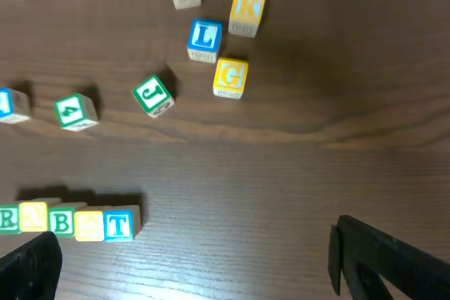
whats the distance gripper tips -> the green block at (6, 226)
(Unit: centimeters) Round it.
Answer:
Approx. 27 centimeters
how far do the fingers have to go forward to get to the yellow block at (232, 67)
(Unit: centimeters) Round it.
Answer:
Approx. 20 centimeters
What's the distance from my viewpoint to the green-edged wooden cube at (152, 96)? (Unit: centimeters) Round it.
Answer:
Approx. 27 centimeters
How far is the blue cube at (206, 29) in front of your fingers, counting only the direction they point? (Unit: centimeters) Round it.
Answer:
Approx. 22 centimeters
Distance and direction, both horizontal and vertical, from the gripper's aim to the yellow block at (232, 67)? (Unit: centimeters) Round it.
Answer:
Right 4 centimeters, up 3 centimeters
Move the end effector until it points at the green-edged wooden cube at (152, 96) — how far in each direction, sideways and vertical? (Unit: centimeters) Round it.
Answer:
Left 4 centimeters, up 1 centimeter
What's the image-vertical offset of the blue cube at (206, 29) from the gripper's line in the wrist camera? (Unit: centimeters) Round it.
Answer:
Up 7 centimeters
hmm, the blue cube at (206, 29)... left of my hand or right?
Answer:
Right
